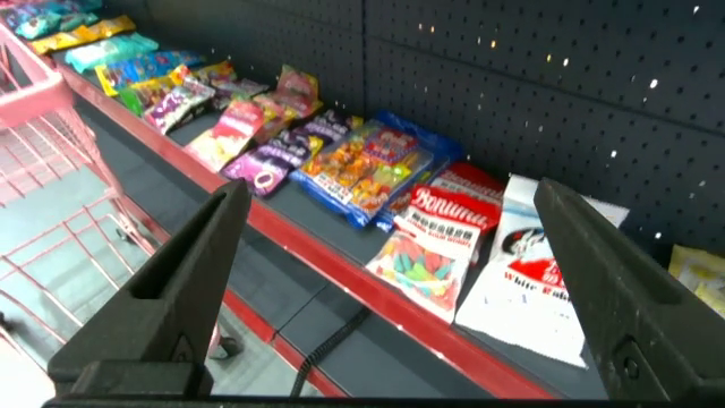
straight-line distance the candy bags at <374, 159> to pixel <344, 69>: 22.7 cm
pixel <349, 92>–pixel <706, 322> distance: 72.4 cm
camera range to the candy bags at <374, 159>: 60.0 cm
depth to pixel <706, 322>: 7.1 cm
pixel <344, 186> camera depth: 55.5 cm
pixel <74, 244> distance from lens: 119.2 cm
measured depth of pixel <402, 77>: 64.4 cm
